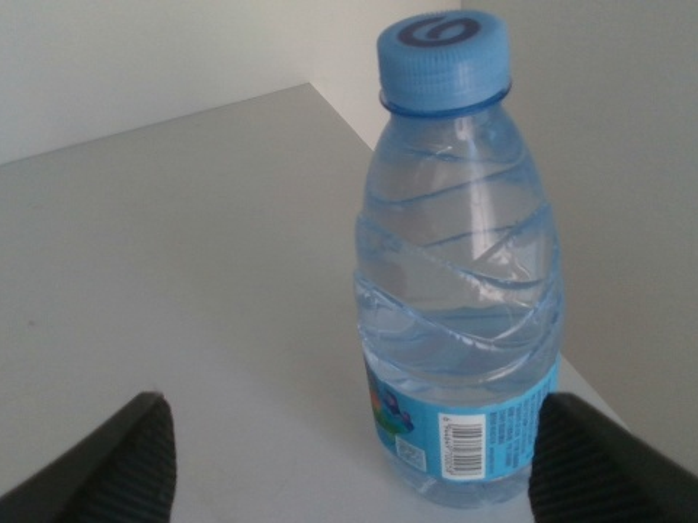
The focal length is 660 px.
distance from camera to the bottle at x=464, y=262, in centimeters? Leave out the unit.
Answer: 17.7
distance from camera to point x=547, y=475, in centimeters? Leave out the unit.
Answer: 11.1
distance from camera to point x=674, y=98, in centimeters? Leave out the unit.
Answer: 42.1
